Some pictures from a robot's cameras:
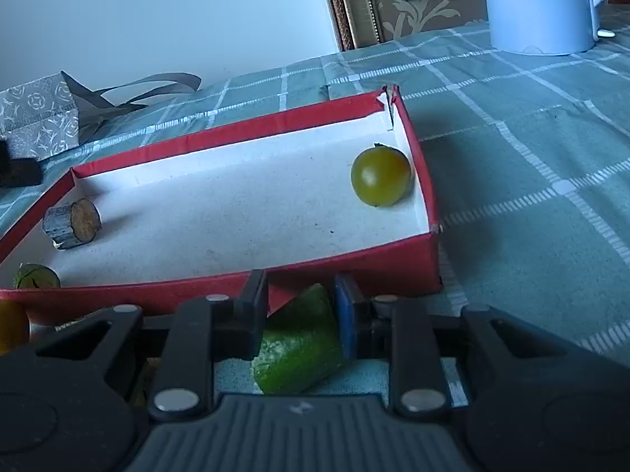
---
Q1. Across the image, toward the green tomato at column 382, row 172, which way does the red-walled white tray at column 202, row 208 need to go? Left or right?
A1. right

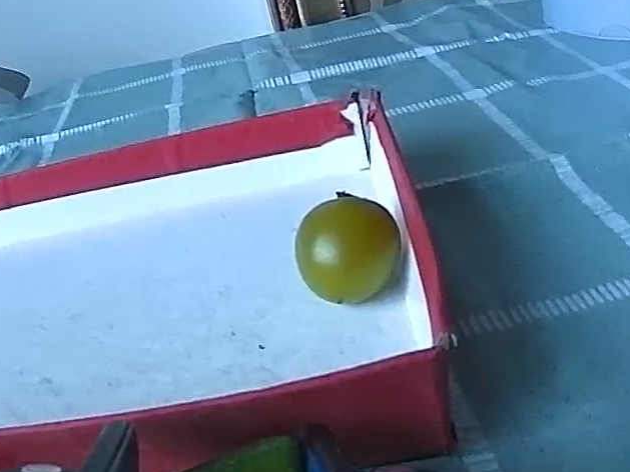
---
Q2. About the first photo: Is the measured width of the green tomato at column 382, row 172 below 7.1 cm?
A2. yes

